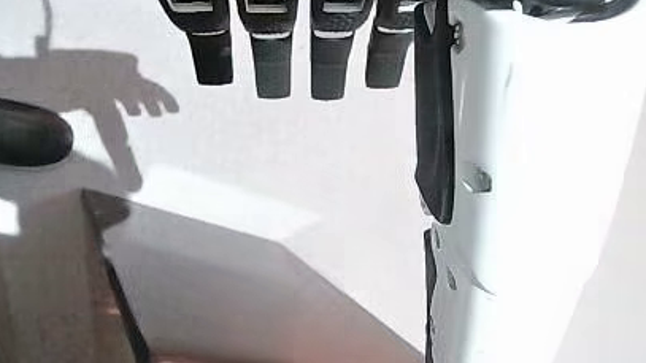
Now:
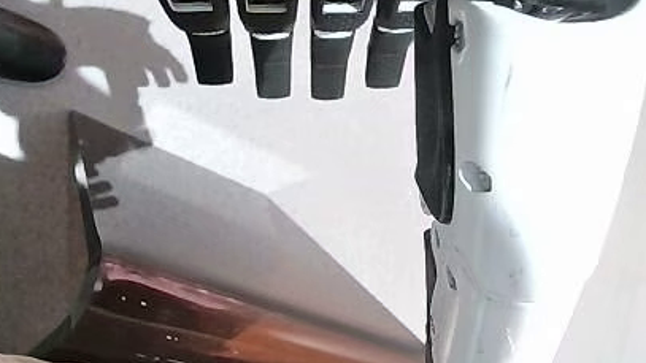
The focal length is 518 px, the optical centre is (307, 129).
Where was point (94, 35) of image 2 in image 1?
[95, 109]
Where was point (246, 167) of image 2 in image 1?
[258, 217]
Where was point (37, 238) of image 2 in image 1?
[61, 321]
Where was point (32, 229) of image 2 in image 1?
[56, 312]
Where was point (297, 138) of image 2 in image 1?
[304, 181]
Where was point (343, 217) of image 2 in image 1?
[359, 254]
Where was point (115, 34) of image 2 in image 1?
[115, 105]
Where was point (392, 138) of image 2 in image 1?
[396, 168]
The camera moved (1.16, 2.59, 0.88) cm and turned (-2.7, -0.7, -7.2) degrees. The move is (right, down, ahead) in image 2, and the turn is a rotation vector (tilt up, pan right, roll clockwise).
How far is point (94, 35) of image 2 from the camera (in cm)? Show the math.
Match in image 1: (95, 109)
Lens distortion: small
Without the rotation = (95, 109) rotated by (2.7, 0.7, 7.2) degrees = (107, 59)
Shift in y = 59 - 35 = 24 px
Pixels from centre = 59 - 129 = -70 px
Depth = (focal length * move down - pixels from centre * move ahead) / shift = (518 * 2.59 - (-70) * 0.88) / 24 = (1341.62 - (-61.6)) / 24 = 1403.22 / 24 = 58.5 cm
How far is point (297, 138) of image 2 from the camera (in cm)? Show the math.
Match in image 1: (304, 181)
Lens distortion: small
Without the rotation = (304, 181) rotated by (2.7, 0.7, 7.2) degrees = (305, 156)
Shift in y = 156 - 138 = 18 px
Pixels from centre = 156 - 129 = 27 px
Depth = (focal length * move down - pixels from centre * move ahead) / shift = (518 * 2.59 - 27 * 0.88) / 18 = (1341.62 - 23.76) / 18 = 1317.86 / 18 = 73.2 cm
